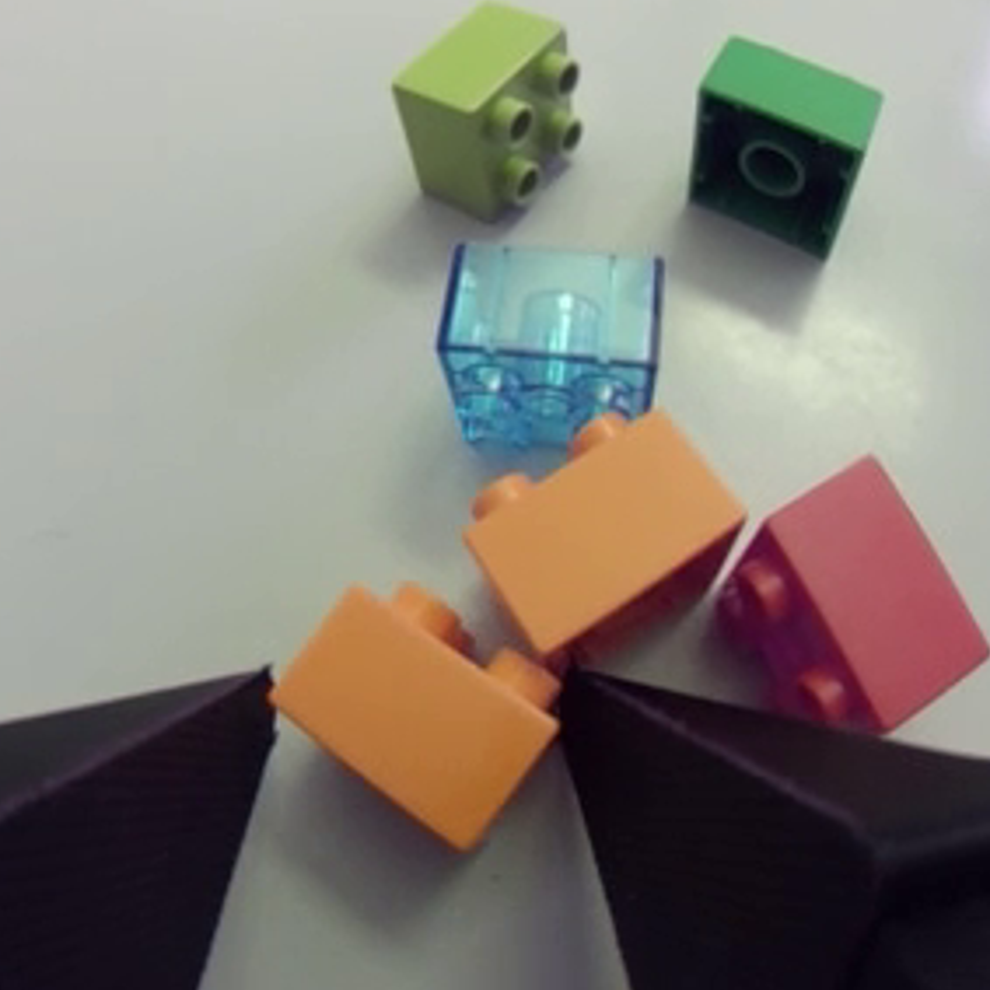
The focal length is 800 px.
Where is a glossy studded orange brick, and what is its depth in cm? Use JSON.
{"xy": [435, 725], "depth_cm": 9.0}
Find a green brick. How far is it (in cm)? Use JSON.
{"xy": [484, 89], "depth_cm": 12.8}
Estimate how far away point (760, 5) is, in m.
0.17
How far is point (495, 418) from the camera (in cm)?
12.4
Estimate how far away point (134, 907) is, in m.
0.06
